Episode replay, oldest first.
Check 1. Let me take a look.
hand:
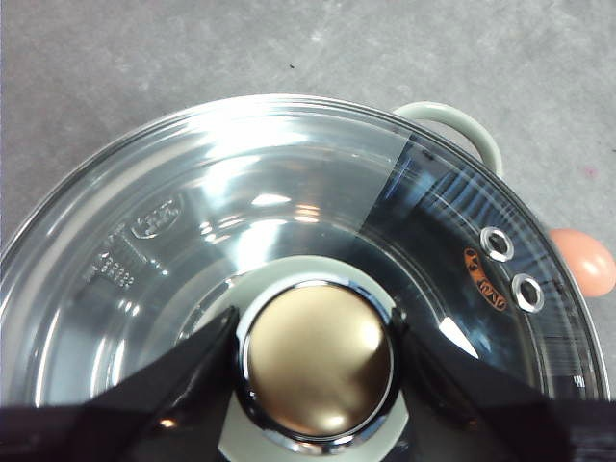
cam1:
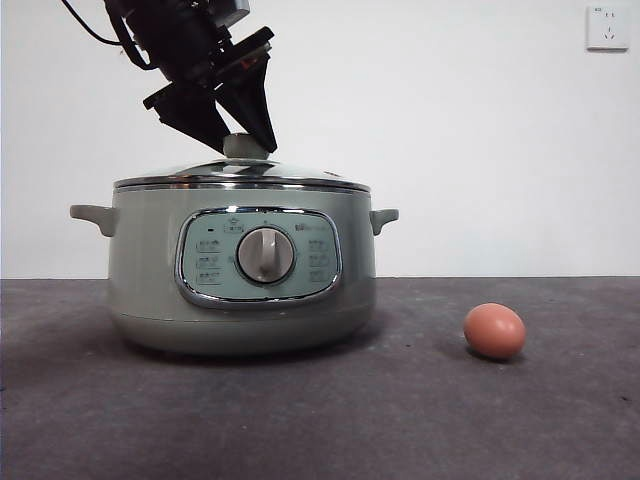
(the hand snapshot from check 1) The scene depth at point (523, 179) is 36.8 cm.
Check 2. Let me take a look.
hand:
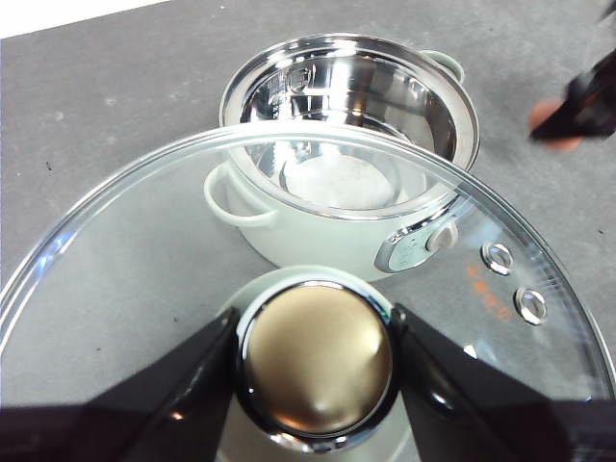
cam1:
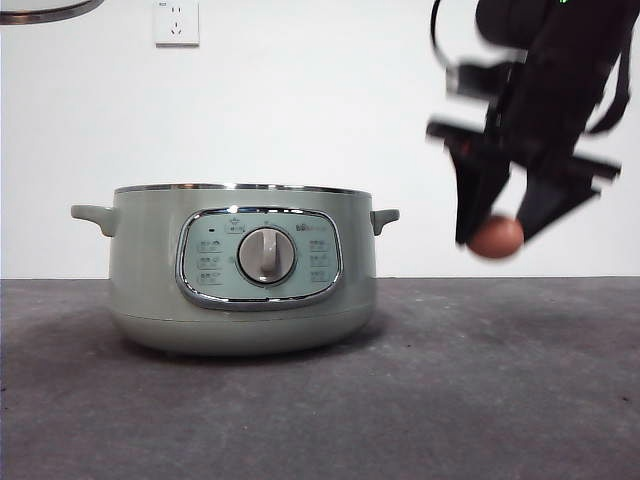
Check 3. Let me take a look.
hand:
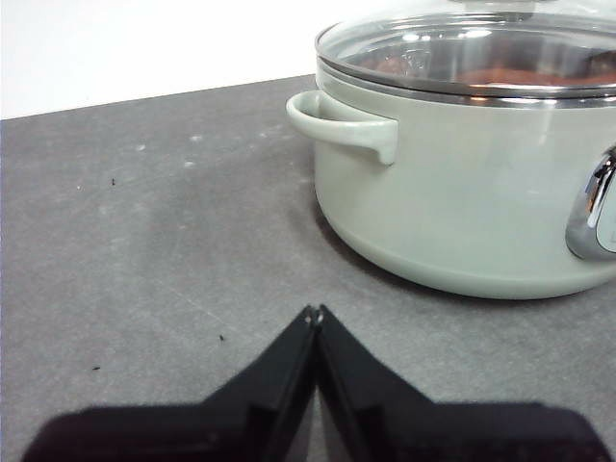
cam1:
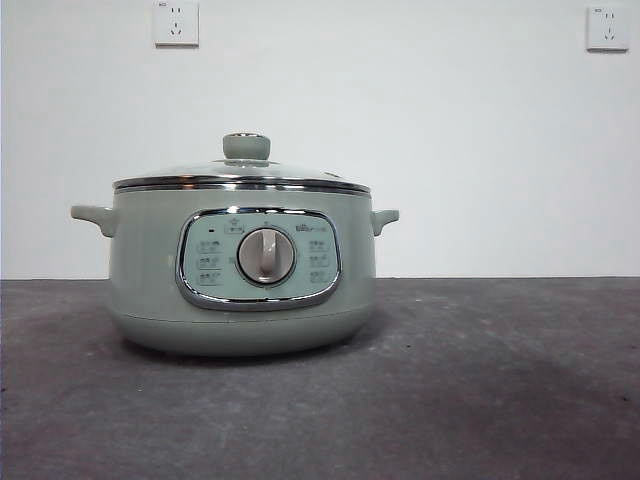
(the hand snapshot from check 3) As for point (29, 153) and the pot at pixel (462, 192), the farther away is point (29, 153).
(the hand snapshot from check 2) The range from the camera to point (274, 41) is 67.2 cm.
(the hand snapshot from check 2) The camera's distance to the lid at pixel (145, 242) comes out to 47.9 cm.
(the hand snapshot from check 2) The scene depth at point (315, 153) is 51.9 cm.
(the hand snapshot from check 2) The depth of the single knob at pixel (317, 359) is 10.5 cm.
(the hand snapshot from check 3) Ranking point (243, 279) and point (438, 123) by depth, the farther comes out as point (243, 279).
